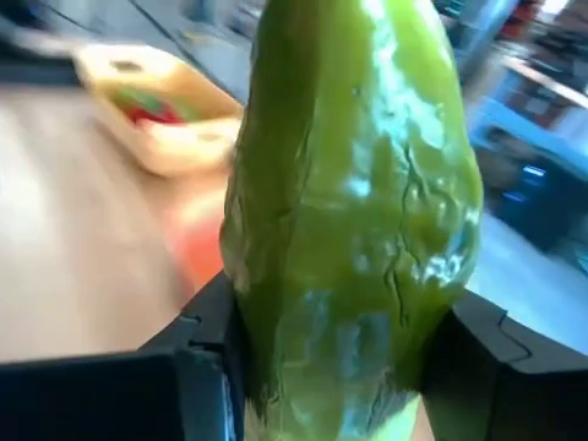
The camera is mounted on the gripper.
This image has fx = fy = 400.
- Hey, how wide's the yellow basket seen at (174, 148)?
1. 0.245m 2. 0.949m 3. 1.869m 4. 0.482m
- 1
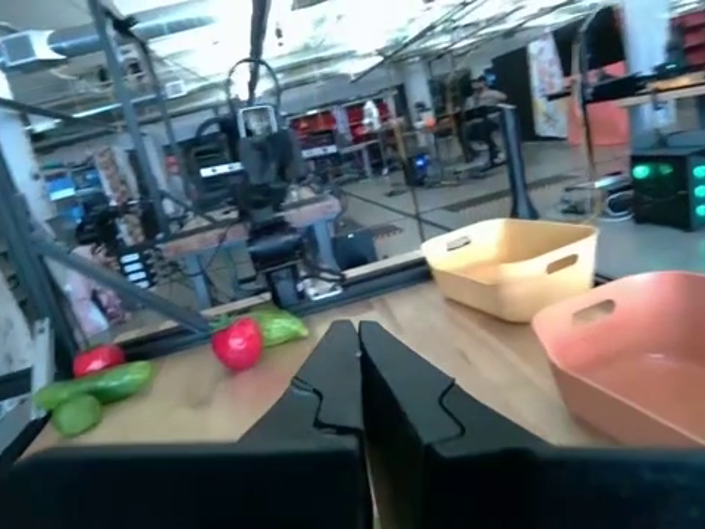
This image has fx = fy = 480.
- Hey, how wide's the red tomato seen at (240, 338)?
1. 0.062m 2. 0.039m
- 1
